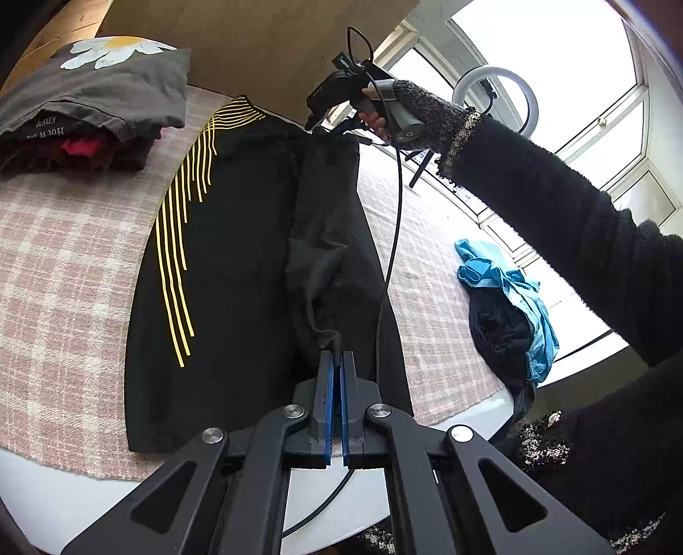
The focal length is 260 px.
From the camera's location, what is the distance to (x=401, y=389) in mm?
275

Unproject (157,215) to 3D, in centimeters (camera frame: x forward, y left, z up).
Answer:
(18.8, 16.3, 6.5)

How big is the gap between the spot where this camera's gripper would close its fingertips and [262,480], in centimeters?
8.5

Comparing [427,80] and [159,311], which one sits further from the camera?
[427,80]

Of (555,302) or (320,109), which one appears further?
(555,302)

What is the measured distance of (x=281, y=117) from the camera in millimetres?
423

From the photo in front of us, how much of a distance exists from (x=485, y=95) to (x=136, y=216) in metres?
0.779

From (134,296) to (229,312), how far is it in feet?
0.265

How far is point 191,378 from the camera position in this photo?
6.13 inches

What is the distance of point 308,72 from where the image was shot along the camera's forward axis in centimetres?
36.1

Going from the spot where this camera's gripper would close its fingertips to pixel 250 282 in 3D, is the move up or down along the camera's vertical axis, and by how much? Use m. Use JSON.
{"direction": "up", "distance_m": 0.040}

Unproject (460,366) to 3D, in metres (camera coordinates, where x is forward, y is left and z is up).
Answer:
(0.388, -0.200, -0.130)

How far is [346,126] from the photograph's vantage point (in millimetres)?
316

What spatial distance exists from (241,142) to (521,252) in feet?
6.104

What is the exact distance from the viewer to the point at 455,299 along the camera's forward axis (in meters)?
0.495

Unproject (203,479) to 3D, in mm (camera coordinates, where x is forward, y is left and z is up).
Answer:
(46, 33, -47)

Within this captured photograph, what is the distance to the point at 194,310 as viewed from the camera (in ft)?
0.589

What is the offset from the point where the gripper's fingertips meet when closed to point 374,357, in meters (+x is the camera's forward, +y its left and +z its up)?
(0.140, -0.037, -0.039)

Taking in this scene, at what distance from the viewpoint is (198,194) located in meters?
0.229

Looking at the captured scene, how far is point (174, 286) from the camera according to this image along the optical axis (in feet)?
0.575

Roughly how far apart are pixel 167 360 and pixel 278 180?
26.2cm

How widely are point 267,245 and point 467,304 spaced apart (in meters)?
0.453

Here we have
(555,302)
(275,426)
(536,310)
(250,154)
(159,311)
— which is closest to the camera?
(275,426)

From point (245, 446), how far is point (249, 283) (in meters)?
0.180

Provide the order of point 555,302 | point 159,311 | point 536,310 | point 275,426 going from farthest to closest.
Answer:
point 555,302, point 536,310, point 159,311, point 275,426

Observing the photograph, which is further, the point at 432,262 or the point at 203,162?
the point at 432,262

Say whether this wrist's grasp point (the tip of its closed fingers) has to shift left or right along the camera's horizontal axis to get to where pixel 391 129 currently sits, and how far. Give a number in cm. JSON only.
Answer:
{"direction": "right", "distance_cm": 5.7}
